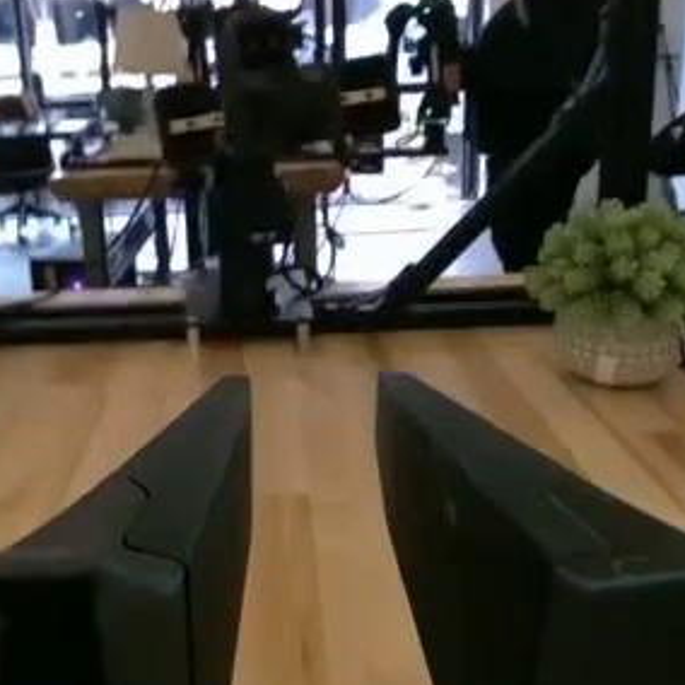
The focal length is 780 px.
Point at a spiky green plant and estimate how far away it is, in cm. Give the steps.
Position in the image: (633, 268)
Edges: (625, 326), (637, 206)
Size in the image = sqrt((637 - 625)^2 + (326 - 206)^2) = 121 px
Physical size: about 9.5 cm
Distance from the camera = focal length * physical size / size in the image = 780 * 9.5 / 121 = 61.2 cm
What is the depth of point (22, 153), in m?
3.89
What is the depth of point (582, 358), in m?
0.62
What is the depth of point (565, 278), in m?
0.60
